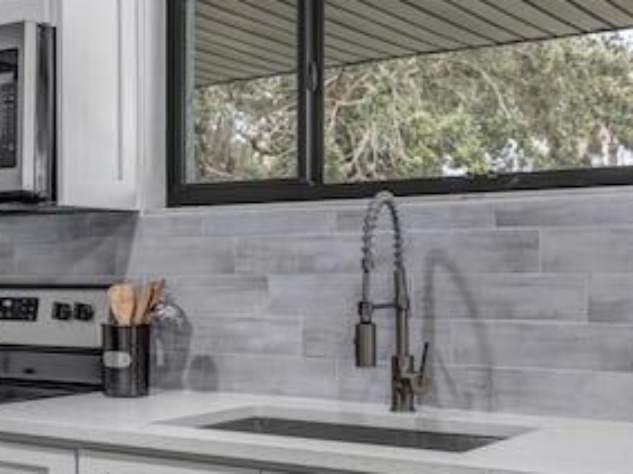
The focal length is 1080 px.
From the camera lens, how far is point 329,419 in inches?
97.8

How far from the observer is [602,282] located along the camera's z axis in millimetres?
2317

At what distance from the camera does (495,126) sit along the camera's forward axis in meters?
2.58

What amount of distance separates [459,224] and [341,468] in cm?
81

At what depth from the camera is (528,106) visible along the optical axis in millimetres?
2542

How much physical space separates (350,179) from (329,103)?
0.71 ft

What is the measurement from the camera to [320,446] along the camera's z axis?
1.96 metres

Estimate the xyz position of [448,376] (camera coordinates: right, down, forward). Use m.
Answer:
(0.30, 0.32, 2.50)

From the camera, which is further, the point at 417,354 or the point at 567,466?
the point at 417,354

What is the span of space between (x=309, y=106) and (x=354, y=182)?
0.24 meters

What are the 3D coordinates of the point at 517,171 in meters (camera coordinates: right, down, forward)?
(0.46, -0.15, 2.53)

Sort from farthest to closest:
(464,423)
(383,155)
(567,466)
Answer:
(383,155) → (464,423) → (567,466)

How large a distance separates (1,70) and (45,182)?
30 cm

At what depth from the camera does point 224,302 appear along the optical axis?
9.30 feet

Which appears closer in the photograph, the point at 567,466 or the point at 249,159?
the point at 567,466

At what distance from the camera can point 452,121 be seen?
2638 mm

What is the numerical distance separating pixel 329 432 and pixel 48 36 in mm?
1216

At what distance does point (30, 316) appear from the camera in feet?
9.91

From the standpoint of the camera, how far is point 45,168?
8.88 ft

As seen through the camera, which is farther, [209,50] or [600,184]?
[209,50]

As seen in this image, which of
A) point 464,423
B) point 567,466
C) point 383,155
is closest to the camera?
point 567,466

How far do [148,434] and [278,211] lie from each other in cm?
82

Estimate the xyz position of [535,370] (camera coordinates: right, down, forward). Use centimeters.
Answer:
(48, 29, 239)
